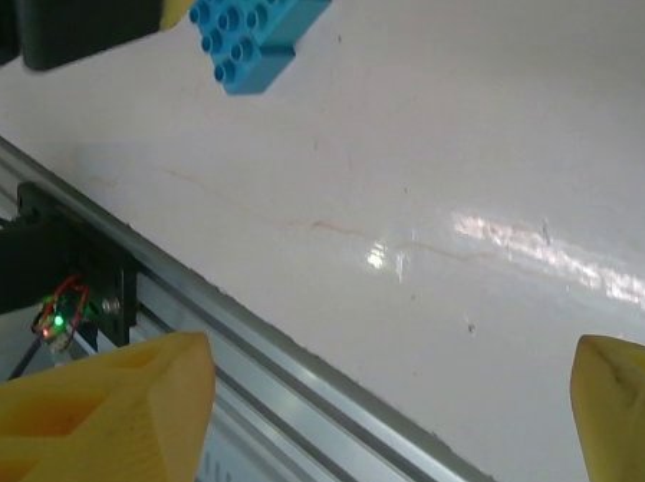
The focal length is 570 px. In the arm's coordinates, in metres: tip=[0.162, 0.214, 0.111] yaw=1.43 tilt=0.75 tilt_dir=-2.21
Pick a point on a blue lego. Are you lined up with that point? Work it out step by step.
Blue lego: pixel (262, 2)
Spot straight below the gripper: (605, 236)
Error right in the image ≈ -0.136 m
Error up in the image ≈ 0.079 m
Image right, in the arm's axes = (cos(yaw), sin(yaw)) = (cos(1.43), sin(1.43)) = (0.140, 0.990)
Image up, in the arm's axes = (-sin(yaw), cos(yaw)) = (-0.990, 0.140)
Move = error right × image right + error up × image up = -0.136 × (0.140, 0.990) + 0.079 × (-0.990, 0.140) = (-0.097, -0.124) m
Goal = tip + move = (0.162, 0.214) + (-0.097, -0.124) = (0.065, 0.090) m
Length of the move = √((-0.097)² + (-0.124)²) = 0.157 m
Lined up (within 0.02 m)? 0.157 ≥ 0.02, so no
